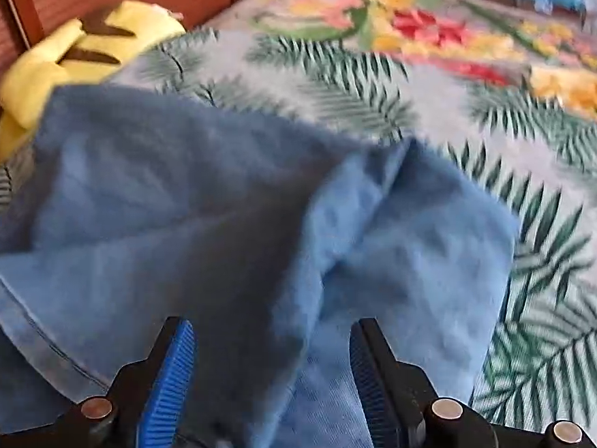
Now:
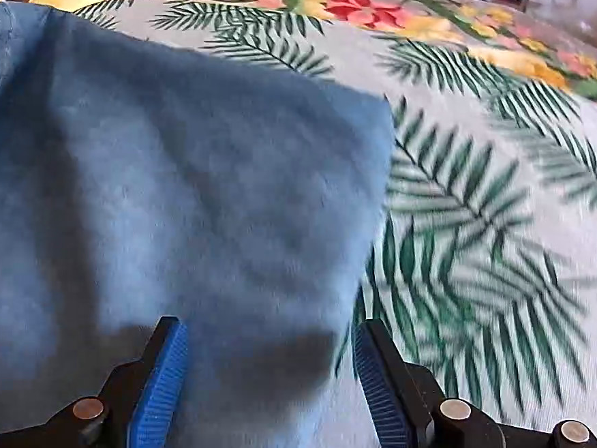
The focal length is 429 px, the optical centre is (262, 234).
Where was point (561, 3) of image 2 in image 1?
out of view
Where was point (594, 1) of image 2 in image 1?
out of view
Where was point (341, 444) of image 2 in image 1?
out of view
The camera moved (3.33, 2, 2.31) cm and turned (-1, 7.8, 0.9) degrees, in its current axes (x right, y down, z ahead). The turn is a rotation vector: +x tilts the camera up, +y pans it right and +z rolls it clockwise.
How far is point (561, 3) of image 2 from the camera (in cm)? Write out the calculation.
Same point in image 1: out of view, so can't triangulate
Depth by eye ~ 132.0 cm
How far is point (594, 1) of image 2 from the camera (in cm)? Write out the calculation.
Same point in image 1: out of view, so can't triangulate
Depth by eye ~ 122.5 cm
